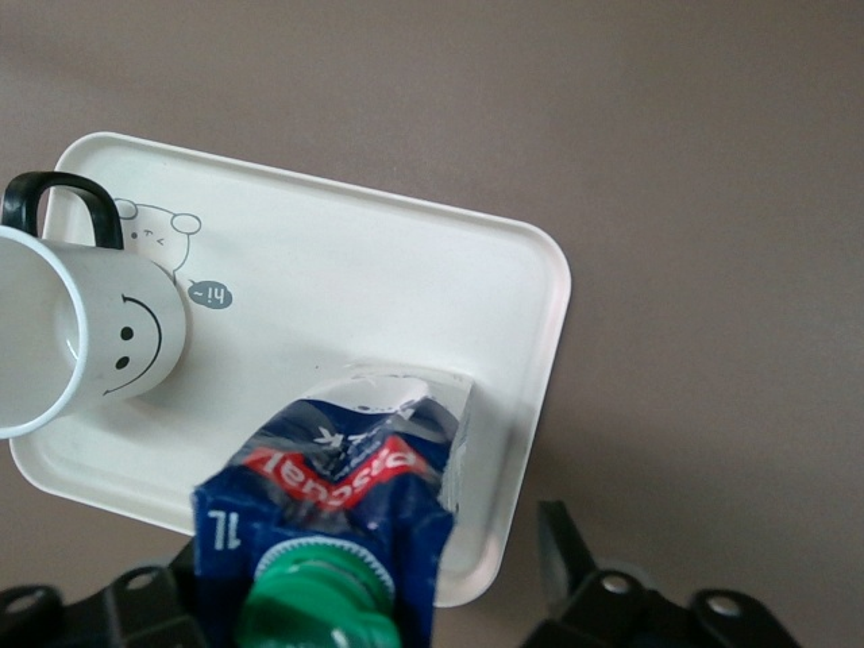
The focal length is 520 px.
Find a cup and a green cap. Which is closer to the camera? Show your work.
Cup: pixel (91, 316), depth ~ 23.0 cm
Green cap: pixel (321, 593), depth ~ 10.0 cm
Depths: 10.0 < 23.0
Closer to the camera: green cap
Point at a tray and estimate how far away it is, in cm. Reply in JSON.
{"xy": [307, 277], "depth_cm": 30.3}
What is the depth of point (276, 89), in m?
0.302
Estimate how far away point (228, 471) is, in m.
0.117
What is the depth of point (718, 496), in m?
0.287
